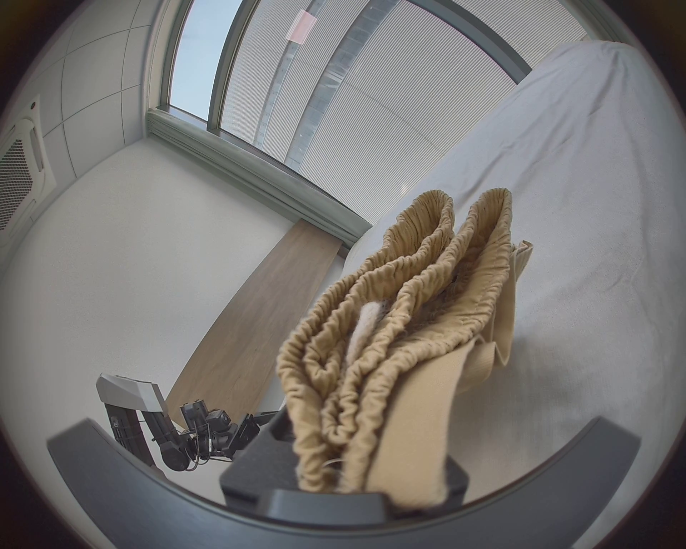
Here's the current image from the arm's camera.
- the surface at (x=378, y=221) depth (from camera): 4.0 feet
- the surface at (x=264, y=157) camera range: 4.0 feet
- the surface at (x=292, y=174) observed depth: 4.1 feet
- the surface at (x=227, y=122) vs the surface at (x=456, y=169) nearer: the surface at (x=456, y=169)
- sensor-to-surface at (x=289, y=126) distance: 3.4 feet
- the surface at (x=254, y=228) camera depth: 4.1 feet
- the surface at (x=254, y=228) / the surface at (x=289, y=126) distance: 2.5 feet
